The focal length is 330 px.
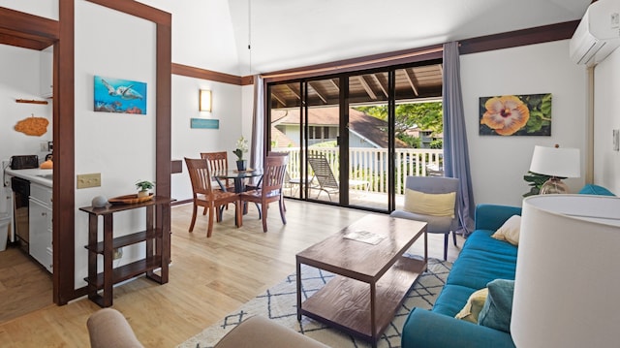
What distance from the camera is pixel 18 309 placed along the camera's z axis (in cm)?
249

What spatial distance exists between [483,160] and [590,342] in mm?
4386

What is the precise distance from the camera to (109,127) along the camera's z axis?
2.79 meters

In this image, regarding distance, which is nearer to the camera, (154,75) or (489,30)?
(154,75)

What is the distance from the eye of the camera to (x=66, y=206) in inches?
100

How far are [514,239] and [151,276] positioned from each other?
313 cm

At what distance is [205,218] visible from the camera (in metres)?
5.27

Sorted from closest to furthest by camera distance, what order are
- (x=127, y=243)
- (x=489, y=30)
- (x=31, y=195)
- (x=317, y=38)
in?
(x=127, y=243)
(x=31, y=195)
(x=489, y=30)
(x=317, y=38)

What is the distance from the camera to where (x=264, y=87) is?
22.7 feet

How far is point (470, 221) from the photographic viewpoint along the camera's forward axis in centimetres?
444

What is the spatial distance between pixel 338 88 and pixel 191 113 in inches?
111

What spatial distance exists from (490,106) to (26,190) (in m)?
5.47

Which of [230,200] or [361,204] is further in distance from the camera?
[361,204]

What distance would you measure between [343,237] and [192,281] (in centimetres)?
143

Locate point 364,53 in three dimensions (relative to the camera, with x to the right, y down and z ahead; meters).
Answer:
(0.89, -1.94, 5.38)

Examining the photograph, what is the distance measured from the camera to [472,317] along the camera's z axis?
1.39 m

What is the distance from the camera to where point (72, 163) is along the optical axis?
2.55 metres

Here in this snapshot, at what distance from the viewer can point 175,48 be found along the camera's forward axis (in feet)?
18.9

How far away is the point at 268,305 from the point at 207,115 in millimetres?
4902

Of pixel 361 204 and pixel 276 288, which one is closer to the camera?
pixel 276 288

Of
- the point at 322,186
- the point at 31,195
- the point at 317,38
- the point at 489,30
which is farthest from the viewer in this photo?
the point at 322,186

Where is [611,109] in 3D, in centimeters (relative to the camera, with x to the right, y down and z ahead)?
(257, -55, 282)

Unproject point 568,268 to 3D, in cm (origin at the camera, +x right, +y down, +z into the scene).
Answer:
(42, 16, 54)
